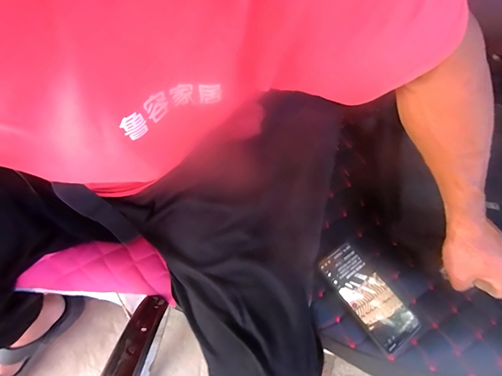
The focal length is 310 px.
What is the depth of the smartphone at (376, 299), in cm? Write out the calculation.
Edges: (328, 254), (406, 342)
Physical span parallel to the image plane ≈ 18.1 cm
Apparent span = √((406 - 328)² + (342 - 254)²) = 118 px
Depth = focal length · physical span / apparent span = 310 · 18.1 / 118 = 47.6 cm
